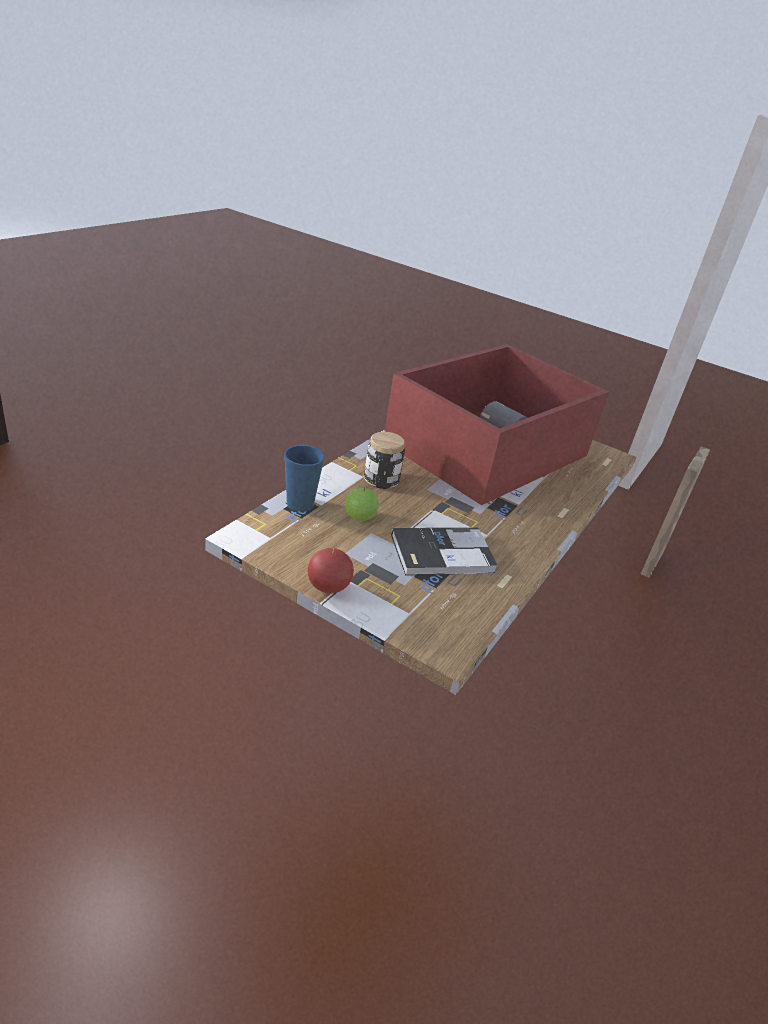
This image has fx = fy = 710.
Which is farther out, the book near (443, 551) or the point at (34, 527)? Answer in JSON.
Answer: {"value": "point at (34, 527)"}
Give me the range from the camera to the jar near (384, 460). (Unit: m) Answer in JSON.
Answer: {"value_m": 1.42}
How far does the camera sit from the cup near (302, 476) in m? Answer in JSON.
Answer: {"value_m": 1.30}
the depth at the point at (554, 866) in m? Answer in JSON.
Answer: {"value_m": 1.76}
